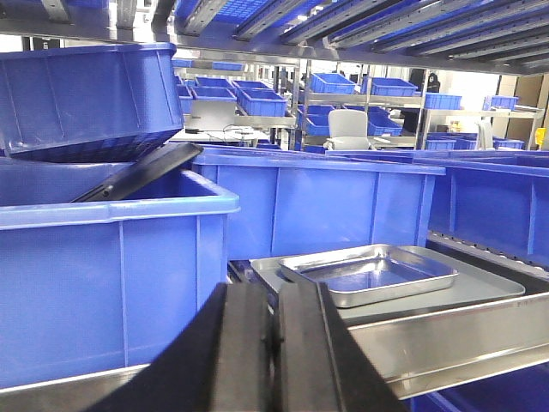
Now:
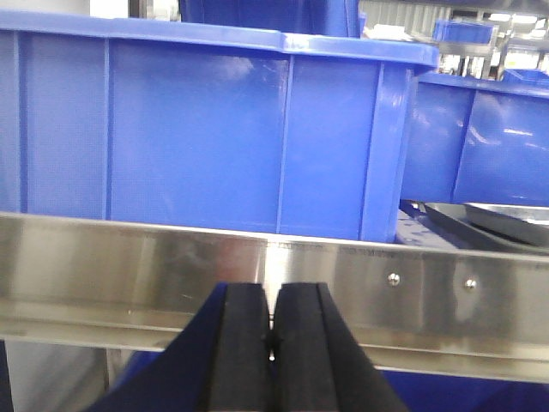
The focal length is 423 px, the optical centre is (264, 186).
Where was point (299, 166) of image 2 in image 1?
[139, 300]
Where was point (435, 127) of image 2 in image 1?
[250, 199]
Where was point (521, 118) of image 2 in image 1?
[313, 184]
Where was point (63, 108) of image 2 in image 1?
out of view
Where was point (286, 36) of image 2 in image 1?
[114, 207]
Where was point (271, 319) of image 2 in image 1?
on the gripper
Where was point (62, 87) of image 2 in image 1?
out of view
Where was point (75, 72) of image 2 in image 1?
out of view
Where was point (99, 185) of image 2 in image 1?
out of view
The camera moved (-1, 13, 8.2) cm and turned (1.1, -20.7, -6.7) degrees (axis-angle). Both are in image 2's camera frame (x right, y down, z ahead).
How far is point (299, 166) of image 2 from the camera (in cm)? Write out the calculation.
Same point in image 1: (139, 300)
Lens distortion: small
Corrected for the turn = (139, 300) rotated by (-1.1, 20.7, 6.7) degrees = (282, 298)
Disparity in y = 298 - 166 = 132 px
Pixels from centre = 298 - 186 = 112 px
Depth = (focal length * move down - pixels from centre * move ahead) / disparity = (423 * 13 - 112 * 8.2) / 132 = (5499 - 918.4) / 132 = 4580.6 / 132 = 34.7 cm
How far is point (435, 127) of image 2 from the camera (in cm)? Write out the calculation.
Same point in image 1: (250, 199)
Lens distortion: small
Corrected for the turn = (250, 199) rotated by (-1.1, 20.7, 6.7) degrees = (406, 216)
Disparity in y = 216 - 127 = 89 px
Pixels from centre = 216 - 186 = 30 px
Depth = (focal length * move down - pixels from centre * move ahead) / disparity = (423 * 13 - 30 * 8.2) / 89 = (5499 - 246) / 89 = 5253 / 89 = 59.0 cm
